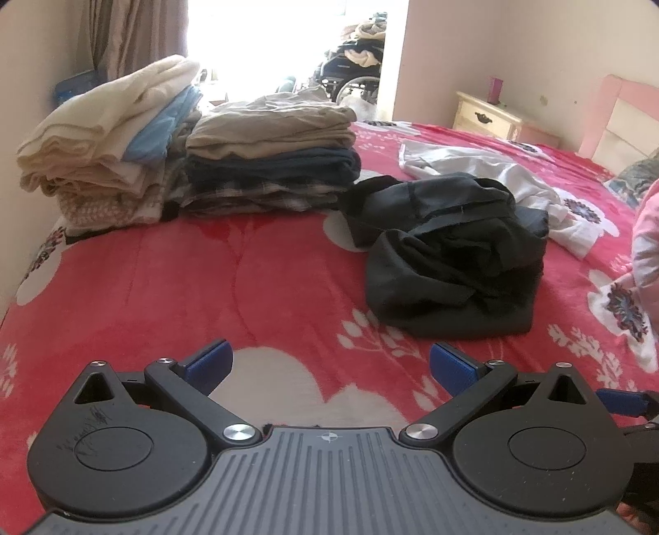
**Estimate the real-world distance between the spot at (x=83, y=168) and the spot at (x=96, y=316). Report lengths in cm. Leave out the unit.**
19.2

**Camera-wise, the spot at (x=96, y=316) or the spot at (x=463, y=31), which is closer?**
spot at (x=96, y=316)

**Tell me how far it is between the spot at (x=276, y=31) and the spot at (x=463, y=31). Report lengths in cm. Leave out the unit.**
188.2

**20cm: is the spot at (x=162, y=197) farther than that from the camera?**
yes

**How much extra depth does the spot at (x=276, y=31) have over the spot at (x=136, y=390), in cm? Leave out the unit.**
221.0

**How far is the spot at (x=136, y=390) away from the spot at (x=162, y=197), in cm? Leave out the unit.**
38.3

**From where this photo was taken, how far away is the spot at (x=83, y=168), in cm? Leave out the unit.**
28.2

